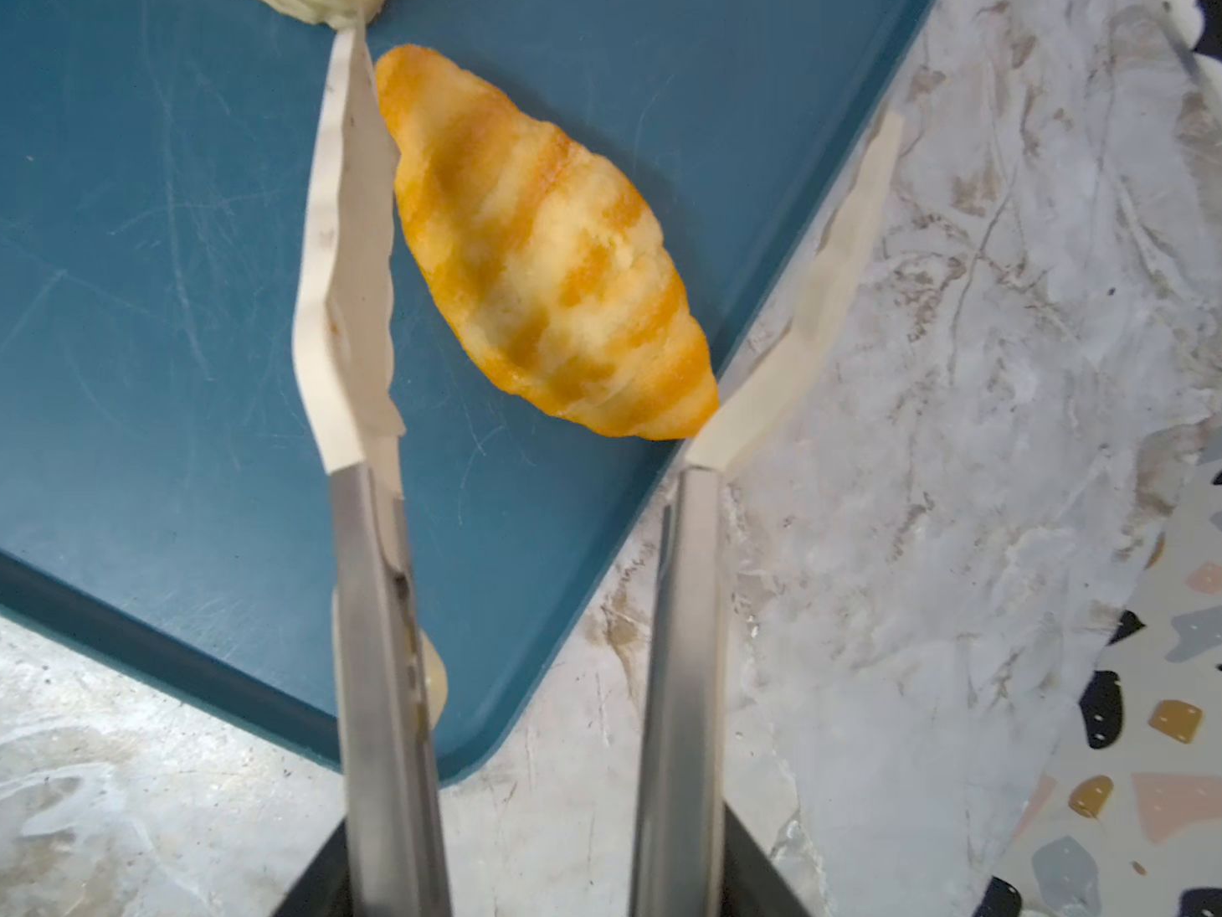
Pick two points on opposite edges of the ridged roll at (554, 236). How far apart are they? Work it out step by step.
Actual size: about 6.5 cm
Edges: (432, 294), (641, 196)
Apparent size = sqrt((641 - 432)^2 + (294 - 196)^2) = 231 px
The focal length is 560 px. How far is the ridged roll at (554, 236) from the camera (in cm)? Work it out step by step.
Distance from the camera = focal length * actual size / apparent size = 560 * 6.5 / 231 = 15.8 cm
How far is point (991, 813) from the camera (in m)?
0.301
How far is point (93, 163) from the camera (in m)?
0.158
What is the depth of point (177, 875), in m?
0.189
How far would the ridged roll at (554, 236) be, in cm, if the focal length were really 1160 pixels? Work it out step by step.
Distance from the camera = focal length * actual size / apparent size = 1160 * 6.5 / 231 = 32.6 cm
